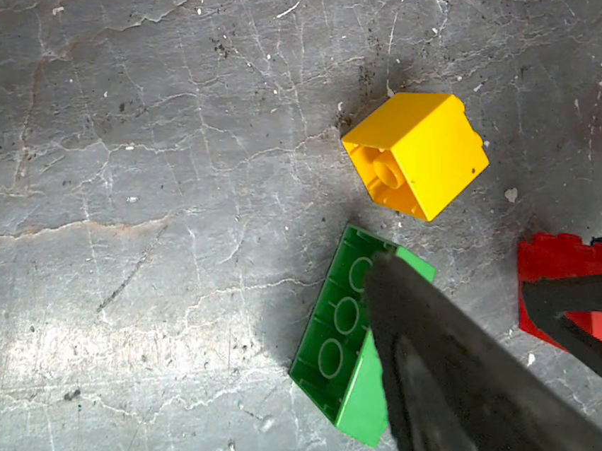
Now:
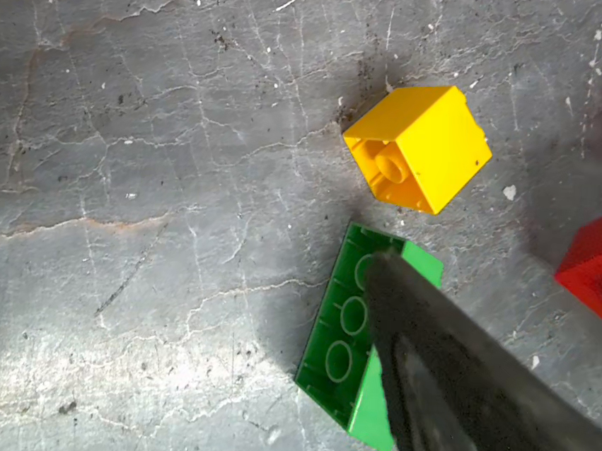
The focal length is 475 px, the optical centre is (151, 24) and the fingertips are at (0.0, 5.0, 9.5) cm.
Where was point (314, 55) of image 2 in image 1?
[314, 61]
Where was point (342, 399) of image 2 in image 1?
[332, 393]
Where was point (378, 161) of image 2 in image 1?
[375, 166]
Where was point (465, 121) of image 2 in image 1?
[462, 130]
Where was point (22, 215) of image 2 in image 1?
[28, 217]
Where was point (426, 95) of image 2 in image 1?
[424, 104]
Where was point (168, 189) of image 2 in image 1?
[167, 193]
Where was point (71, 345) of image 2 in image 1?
[75, 338]
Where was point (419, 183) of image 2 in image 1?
[413, 191]
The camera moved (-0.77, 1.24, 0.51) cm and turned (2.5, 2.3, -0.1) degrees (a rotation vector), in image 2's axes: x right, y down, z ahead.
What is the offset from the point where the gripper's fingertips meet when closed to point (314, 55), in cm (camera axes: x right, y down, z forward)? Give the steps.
Match in image 1: (314, 61)
Lens distortion: small
Without the rotation = (314, 61) rotated by (-2.5, -2.3, 0.1) degrees = (294, 82)
Parallax in y = 82 − 55 = 27 px
Pixels from centre = 82 − 24 = 58 px
Depth = (focal length × move down − pixels from centre × move ahead) / parallax = (475 × 1.24 − 58 × 0.51) / 27 = (589 − 29.58) / 27 = 559.42 / 27 = 20.7 cm
Right of the camera ≈ 7.1 cm
Down from the camera ≈ 1.2 cm
Offset = (right, down, depth) − fingertips = (7.1, 1.2, 20.7) − (0.0, 5.0, 9.5) = (7.1, -3.8, 11.2) cm
Between the fingers? no
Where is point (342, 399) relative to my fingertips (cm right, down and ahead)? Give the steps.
Match in image 1: (332, 393)
Lens distortion: small
Without the rotation = (332, 393) rotated by (-2.5, -2.3, 0.1) degrees = (316, 422)
Parallax in x = 316 − 342 = -26 px
Pixels from centre = 316 − 151 = 165 px
Depth = (focal length × move right − pixels from centre × move ahead) / parallax = (475 × (-0.77) − 165 × 0.51) / (-26) = (-365.75 − 84.15) / (-26) = -449.9 / (-26) = 17.3 cm
Right of the camera ≈ 7.0 cm
Down from the camera ≈ 12.8 cm
Offset = (right, down, depth) − fingertips = (7.0, 12.8, 17.3) − (0.0, 5.0, 9.5) = (7.0, 7.8, 7.8) cm
Between the fingers? no
